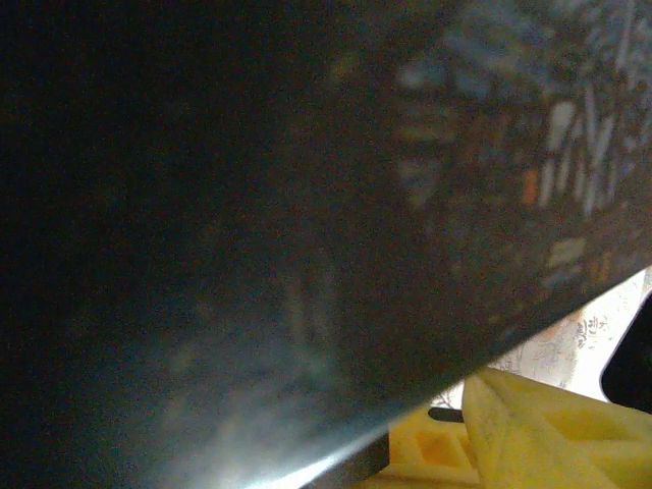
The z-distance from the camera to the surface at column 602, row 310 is 30.6 cm.
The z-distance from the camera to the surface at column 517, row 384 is 8.0 cm.
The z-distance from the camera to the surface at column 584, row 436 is 7.0 cm.
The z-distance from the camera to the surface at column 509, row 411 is 7.0 cm.
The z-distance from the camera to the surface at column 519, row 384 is 8.0 cm.
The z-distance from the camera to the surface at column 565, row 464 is 5.5 cm.
